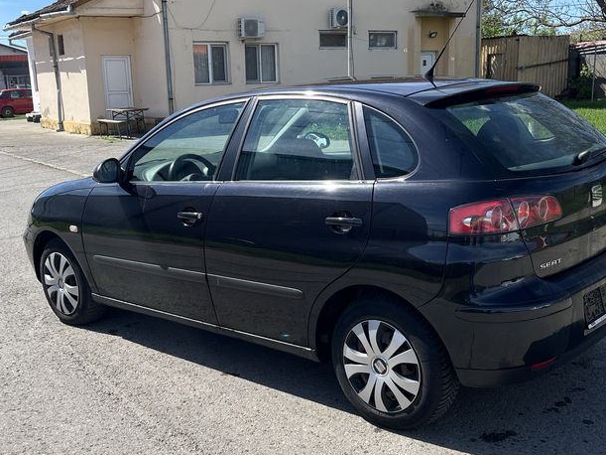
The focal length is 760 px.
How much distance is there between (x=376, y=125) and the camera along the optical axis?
3.78 metres

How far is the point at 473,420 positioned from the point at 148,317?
9.15 feet

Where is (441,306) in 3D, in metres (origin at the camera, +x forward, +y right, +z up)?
(3.37, 0.62, -0.35)

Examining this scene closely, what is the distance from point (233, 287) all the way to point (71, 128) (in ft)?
72.4

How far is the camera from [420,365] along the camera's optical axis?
3520 mm

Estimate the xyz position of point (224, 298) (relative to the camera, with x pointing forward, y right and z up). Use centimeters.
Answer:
(430, -44, -40)

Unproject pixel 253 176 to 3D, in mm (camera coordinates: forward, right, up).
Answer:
(4185, -270, 277)

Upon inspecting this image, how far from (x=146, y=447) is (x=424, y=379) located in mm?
1380

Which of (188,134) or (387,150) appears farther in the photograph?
(188,134)

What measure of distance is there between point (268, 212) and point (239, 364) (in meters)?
1.20

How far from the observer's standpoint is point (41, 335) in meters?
5.39

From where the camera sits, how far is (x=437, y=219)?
3.38 metres

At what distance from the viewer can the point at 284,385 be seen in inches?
172

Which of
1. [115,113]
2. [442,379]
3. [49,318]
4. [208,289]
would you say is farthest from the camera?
[115,113]

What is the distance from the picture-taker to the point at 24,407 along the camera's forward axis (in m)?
4.17

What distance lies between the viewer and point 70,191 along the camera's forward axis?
210 inches

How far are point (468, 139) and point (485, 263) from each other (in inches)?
24.0

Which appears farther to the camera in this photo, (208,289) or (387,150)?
(208,289)

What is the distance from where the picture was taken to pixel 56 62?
2523 centimetres

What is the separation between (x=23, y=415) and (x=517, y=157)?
9.46 ft

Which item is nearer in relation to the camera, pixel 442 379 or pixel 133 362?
pixel 442 379

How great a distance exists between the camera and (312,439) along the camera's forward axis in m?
3.69

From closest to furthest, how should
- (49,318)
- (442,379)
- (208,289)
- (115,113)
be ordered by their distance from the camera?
(442,379) → (208,289) → (49,318) → (115,113)
